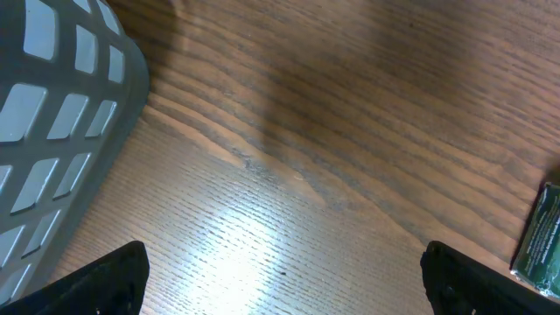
* **remaining stroke from the fingertips to the grey basket near (74,86):** 5 centimeters.
* **claw alignment to the grey basket near (74,86):** Left 9 centimeters / up 5 centimeters.
